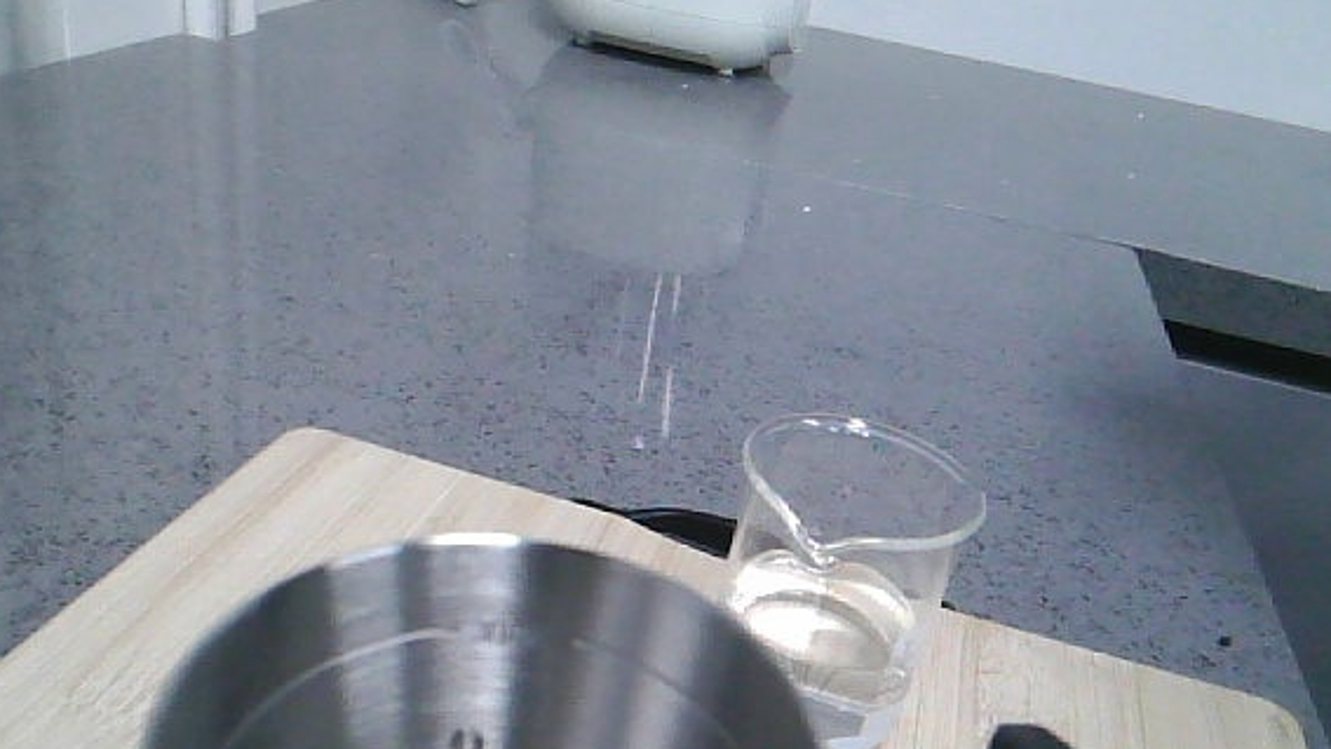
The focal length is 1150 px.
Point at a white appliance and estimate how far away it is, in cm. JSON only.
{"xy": [719, 10], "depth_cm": 89.8}
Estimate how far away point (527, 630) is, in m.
0.103
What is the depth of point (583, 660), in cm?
10.4
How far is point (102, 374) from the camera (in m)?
0.379
